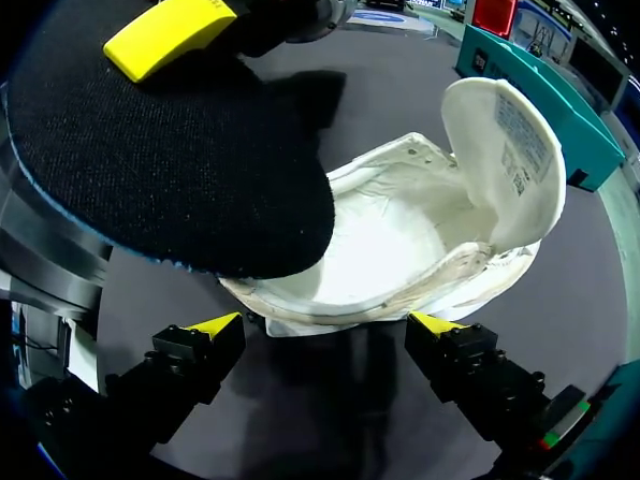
Along the camera's viewing axis, the spot at (428, 86) is 12.8 inches out.
Between the spot at (273, 348) and the spot at (315, 177), the object deeper in the scene is the spot at (273, 348).
In this image, the depth of the spot at (369, 169) is roughly 5.1 inches.
The z-distance from the camera to the spot at (261, 372) is 6.5 inches.
The range from the camera to the spot at (317, 155) is 10.0 inches.
Seen from the camera, the spot at (176, 279) lies at a depth of 8.0 inches.
In the real scene, the spot at (261, 372) and the spot at (369, 169) are separated by 6.9 inches, point to point.
